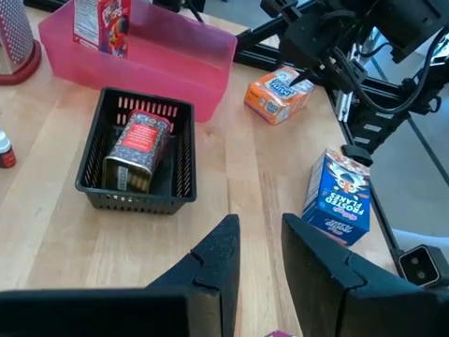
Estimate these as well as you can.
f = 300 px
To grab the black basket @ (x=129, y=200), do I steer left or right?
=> Left
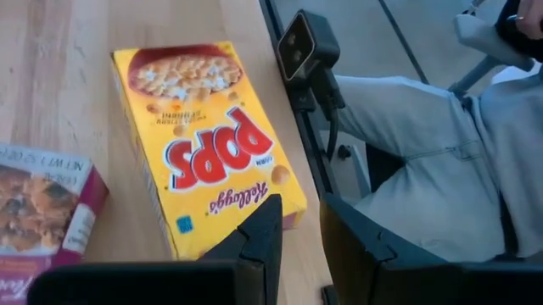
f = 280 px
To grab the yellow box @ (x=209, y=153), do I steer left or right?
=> Left
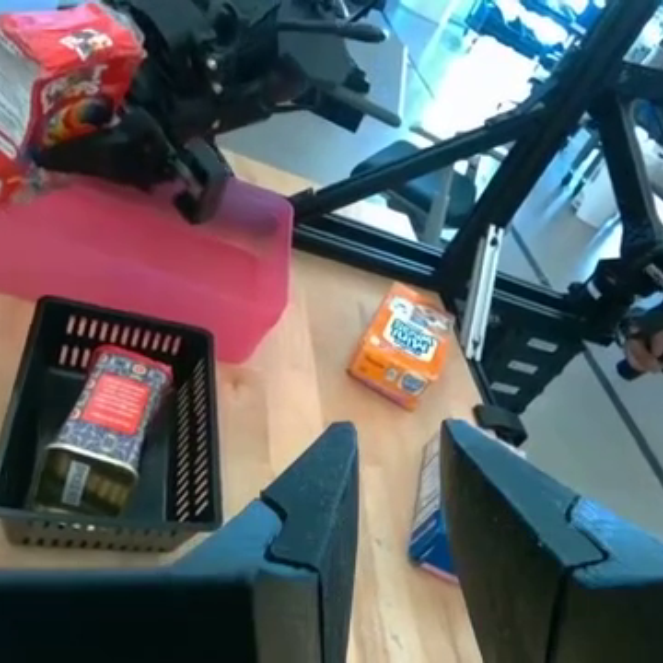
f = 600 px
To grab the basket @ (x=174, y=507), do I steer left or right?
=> Left
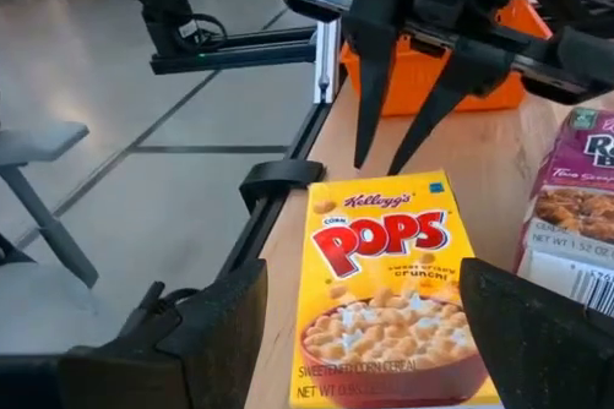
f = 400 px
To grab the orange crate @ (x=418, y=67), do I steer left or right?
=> Right
